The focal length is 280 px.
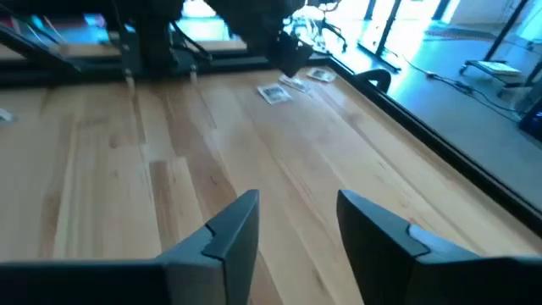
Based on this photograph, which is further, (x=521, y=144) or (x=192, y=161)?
(x=521, y=144)

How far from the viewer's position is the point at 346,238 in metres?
0.094

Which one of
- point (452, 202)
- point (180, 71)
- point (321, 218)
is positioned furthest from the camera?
point (180, 71)

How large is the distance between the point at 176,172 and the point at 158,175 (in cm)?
2.0

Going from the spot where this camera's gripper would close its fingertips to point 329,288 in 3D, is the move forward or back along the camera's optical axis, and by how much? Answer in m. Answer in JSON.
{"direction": "forward", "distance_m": 0.140}

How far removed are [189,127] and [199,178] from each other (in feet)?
0.342

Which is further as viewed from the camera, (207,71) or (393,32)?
(393,32)

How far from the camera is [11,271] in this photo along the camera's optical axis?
0.114 ft

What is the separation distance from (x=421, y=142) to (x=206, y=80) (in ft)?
1.289

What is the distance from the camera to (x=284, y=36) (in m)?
0.410

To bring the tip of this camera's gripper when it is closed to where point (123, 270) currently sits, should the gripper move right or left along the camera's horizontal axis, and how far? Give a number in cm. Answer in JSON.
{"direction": "left", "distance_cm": 3.0}

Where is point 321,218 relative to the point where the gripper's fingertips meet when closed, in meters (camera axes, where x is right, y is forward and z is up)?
(0.039, 0.199, -0.055)

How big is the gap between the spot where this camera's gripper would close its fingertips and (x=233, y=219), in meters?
0.039

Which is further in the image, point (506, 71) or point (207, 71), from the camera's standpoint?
point (506, 71)

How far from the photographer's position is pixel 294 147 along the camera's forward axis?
1.295 feet

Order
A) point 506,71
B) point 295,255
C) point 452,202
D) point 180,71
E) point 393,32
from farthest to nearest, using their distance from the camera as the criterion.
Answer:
point 393,32 → point 506,71 → point 180,71 → point 452,202 → point 295,255

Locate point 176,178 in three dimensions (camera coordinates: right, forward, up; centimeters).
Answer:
(-11.9, 32.5, -3.0)

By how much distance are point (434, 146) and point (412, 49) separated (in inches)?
143.87

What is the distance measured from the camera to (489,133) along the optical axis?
2234mm

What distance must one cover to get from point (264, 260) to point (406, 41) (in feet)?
13.849

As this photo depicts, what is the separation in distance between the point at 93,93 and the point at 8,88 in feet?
0.389

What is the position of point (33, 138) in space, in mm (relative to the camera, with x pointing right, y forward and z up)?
(-309, 344, 18)

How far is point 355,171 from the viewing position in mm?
372

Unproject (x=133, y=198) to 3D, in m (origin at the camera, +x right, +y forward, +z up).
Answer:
(-0.156, 0.295, -0.050)

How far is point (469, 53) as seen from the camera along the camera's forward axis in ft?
11.921

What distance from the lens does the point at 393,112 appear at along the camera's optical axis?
1.602 ft

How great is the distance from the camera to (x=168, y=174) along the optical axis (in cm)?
32.8
